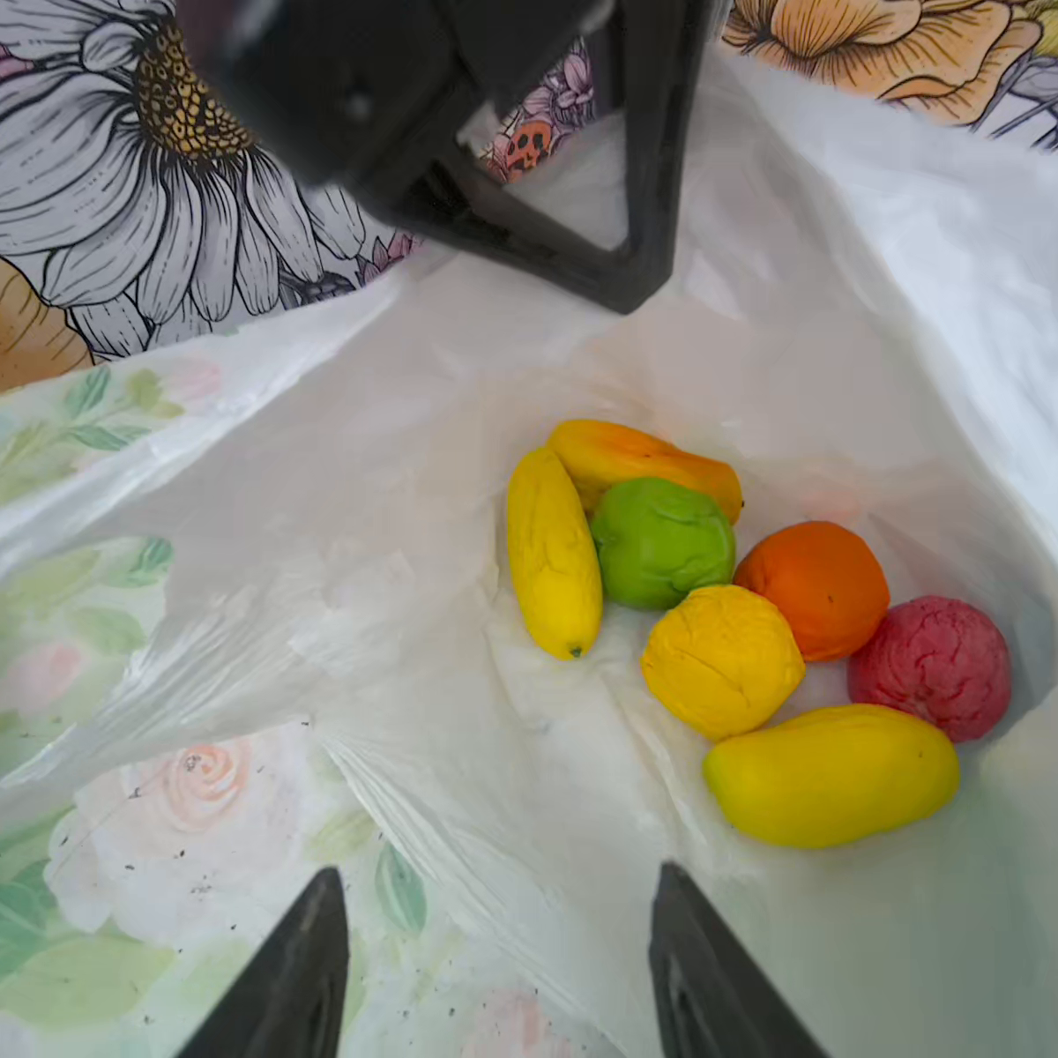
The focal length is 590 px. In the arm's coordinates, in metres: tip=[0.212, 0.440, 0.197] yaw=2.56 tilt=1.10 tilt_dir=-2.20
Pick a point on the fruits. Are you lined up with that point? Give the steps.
Fruits: pixel (833, 774)
Spot straight below the gripper: (449, 975)
Gap right in the picture ≈ 0.165 m
Gap up in the picture ≈ 0.066 m
Picture right, in the arm's axes = (cos(yaw), sin(yaw)) = (cos(2.56), sin(2.56)) = (-0.836, 0.549)
Picture up, in the arm's axes = (-sin(yaw), cos(yaw)) = (-0.549, -0.836)
Move = gap right × picture right + gap up × picture up = 0.165 × (-0.836, 0.549) + 0.066 × (-0.549, -0.836) = (-0.174, 0.035) m
Goal = tip + move = (0.212, 0.440) + (-0.174, 0.035) = (0.038, 0.475) m
Length of the move = √((-0.174)² + 0.035²) = 0.177 m
Lined up (within 0.02 m)? 0.177 ≥ 0.02, so no
